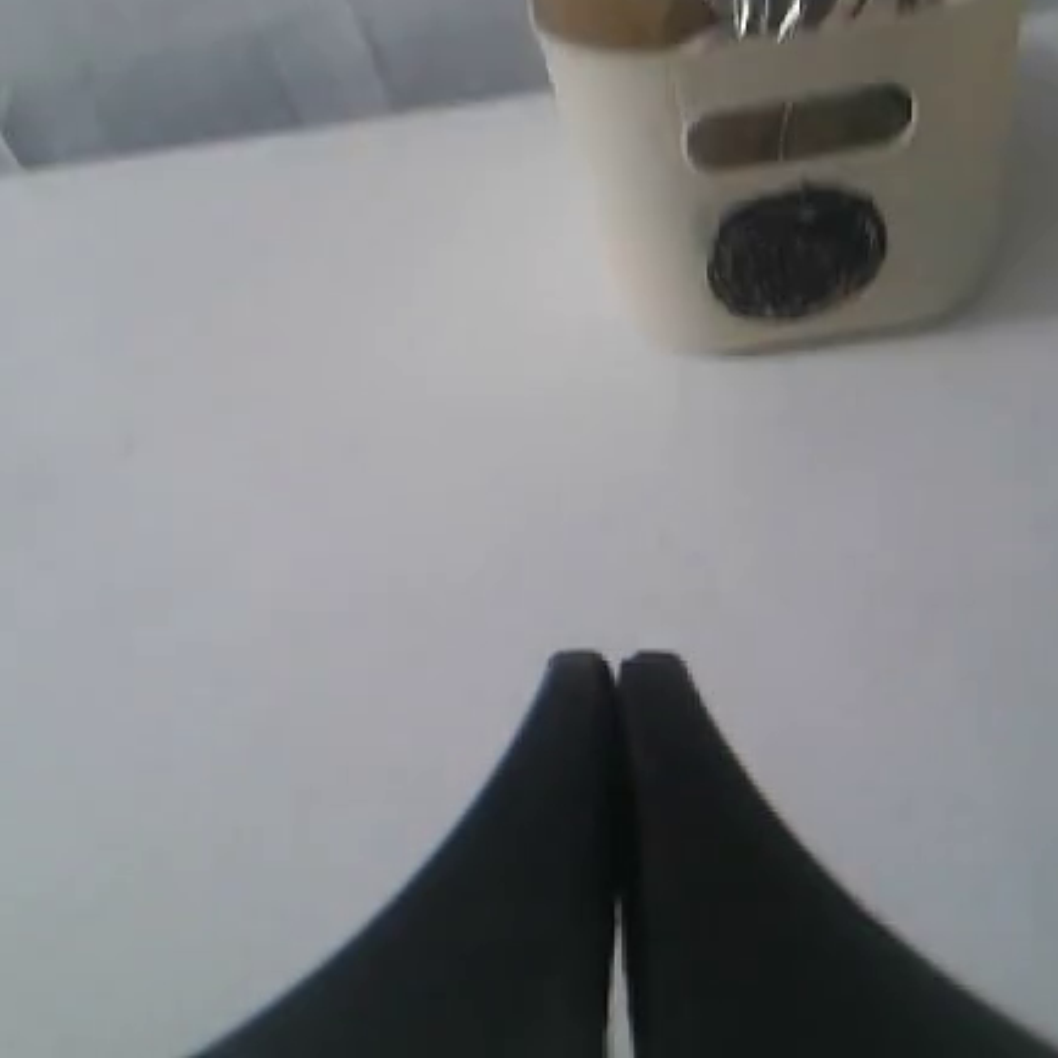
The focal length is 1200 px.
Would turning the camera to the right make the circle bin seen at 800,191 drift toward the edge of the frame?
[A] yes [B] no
B
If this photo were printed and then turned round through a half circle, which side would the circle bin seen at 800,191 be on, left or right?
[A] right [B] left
B
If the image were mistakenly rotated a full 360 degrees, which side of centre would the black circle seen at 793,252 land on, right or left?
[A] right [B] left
A
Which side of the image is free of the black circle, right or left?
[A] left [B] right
A
